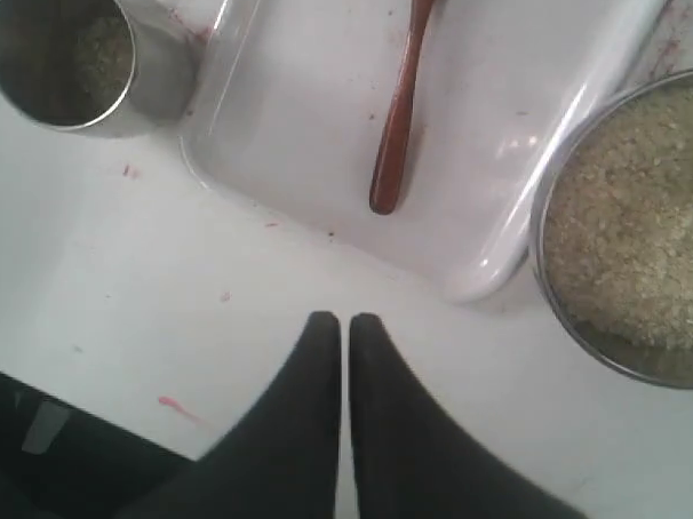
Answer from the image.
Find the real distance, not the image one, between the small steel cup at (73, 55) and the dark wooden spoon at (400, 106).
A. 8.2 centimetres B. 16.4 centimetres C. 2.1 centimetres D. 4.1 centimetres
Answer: B
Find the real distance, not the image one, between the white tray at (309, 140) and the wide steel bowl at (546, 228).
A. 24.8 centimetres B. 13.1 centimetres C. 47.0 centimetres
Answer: B
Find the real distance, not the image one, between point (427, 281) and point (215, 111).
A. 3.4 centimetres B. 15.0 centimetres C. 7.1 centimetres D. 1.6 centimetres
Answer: B
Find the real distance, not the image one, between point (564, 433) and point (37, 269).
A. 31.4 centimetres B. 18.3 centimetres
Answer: A
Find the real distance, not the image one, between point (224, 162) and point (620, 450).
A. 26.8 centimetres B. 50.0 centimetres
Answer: A
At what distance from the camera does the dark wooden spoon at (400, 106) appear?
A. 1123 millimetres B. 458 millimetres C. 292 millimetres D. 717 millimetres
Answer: C
